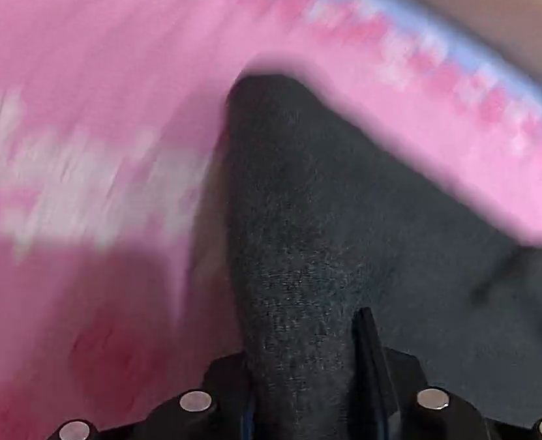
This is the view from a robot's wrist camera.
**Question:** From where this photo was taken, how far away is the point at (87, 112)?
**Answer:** Approx. 17.6 cm

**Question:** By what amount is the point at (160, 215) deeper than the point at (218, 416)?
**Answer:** Approx. 8.9 cm

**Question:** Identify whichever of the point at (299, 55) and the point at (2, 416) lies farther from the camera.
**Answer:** The point at (299, 55)

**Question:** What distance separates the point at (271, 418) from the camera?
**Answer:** Approx. 9.0 cm

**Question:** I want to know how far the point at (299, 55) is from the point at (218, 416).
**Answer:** Approx. 26.1 cm

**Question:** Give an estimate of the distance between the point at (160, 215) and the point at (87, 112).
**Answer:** Approx. 6.6 cm

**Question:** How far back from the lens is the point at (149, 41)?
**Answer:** Approx. 22.0 cm

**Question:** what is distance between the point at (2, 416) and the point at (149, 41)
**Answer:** Approx. 20.9 cm

